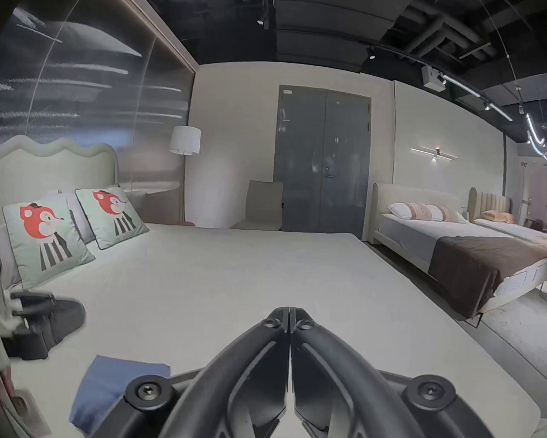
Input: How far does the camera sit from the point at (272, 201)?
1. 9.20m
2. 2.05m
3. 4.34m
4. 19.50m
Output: 2
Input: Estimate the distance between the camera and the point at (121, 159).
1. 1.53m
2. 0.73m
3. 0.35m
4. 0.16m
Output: 1
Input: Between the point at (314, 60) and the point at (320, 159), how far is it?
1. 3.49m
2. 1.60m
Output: 2
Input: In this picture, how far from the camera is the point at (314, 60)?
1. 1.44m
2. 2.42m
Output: 2
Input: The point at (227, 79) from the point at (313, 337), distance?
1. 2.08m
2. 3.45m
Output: 2
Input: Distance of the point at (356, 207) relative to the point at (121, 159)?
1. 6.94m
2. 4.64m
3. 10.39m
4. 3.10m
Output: 4
